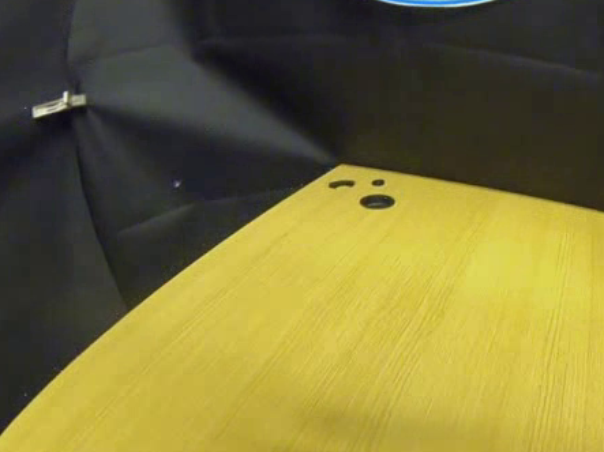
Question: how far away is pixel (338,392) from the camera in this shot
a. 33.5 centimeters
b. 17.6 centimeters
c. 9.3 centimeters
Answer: a

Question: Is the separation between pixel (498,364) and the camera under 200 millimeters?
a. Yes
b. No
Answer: b

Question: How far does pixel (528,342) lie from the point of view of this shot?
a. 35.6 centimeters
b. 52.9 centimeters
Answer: a

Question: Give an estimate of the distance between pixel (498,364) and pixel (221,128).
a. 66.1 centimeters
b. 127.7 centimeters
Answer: a

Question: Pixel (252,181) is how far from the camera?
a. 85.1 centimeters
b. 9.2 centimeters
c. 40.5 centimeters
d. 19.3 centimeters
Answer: a

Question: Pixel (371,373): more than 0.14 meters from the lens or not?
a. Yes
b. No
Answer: a

